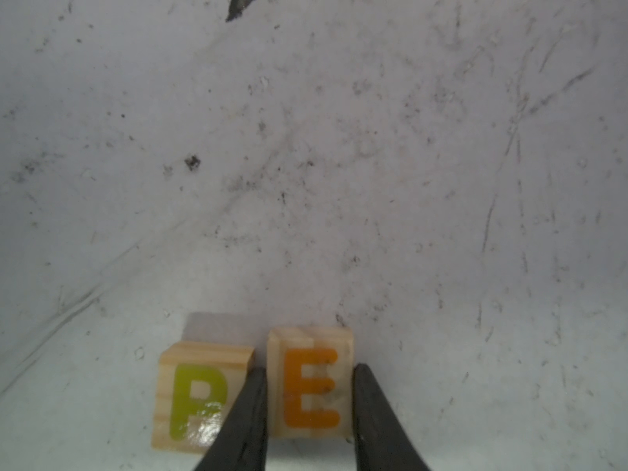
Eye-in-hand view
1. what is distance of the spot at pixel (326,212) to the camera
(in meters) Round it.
Depth: 0.11 m.
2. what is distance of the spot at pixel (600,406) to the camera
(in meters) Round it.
Depth: 0.10 m.
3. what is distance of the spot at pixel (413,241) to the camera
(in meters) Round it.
Depth: 0.11 m.
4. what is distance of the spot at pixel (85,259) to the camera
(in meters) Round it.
Depth: 0.10 m.
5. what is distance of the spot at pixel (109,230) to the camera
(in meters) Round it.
Depth: 0.10 m.
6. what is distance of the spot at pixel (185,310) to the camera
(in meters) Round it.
Depth: 0.10 m.
